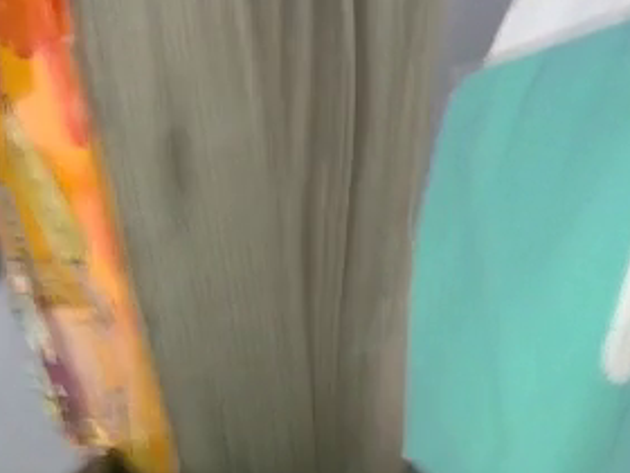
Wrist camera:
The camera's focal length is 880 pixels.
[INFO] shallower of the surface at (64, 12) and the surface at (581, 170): The surface at (64, 12).
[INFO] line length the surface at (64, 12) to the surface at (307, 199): 1.2 in.
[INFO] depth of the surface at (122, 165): 3.5 in.
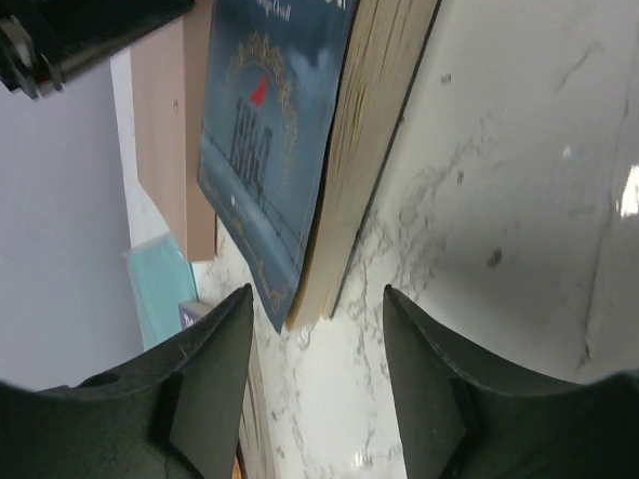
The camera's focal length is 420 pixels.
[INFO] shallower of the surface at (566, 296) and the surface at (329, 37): The surface at (566, 296).
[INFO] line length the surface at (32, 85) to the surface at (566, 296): 9.1 in.
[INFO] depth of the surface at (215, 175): 10.0 in.
